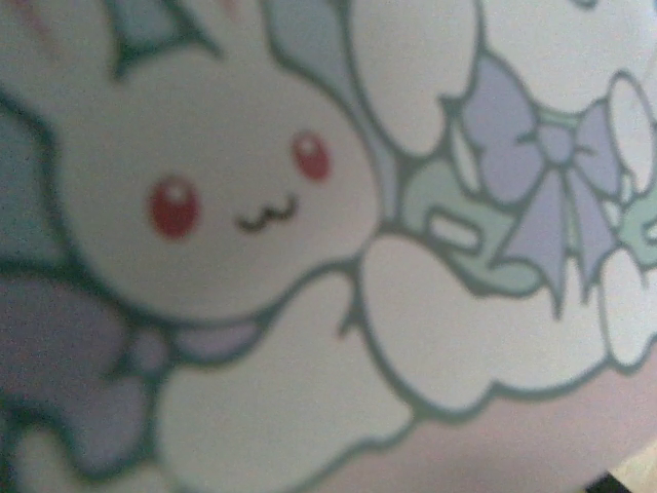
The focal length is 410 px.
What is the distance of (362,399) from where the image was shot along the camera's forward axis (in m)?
0.033

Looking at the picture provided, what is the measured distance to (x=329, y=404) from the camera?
0.104 feet

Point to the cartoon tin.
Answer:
(308, 257)

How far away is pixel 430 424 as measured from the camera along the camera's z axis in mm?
35
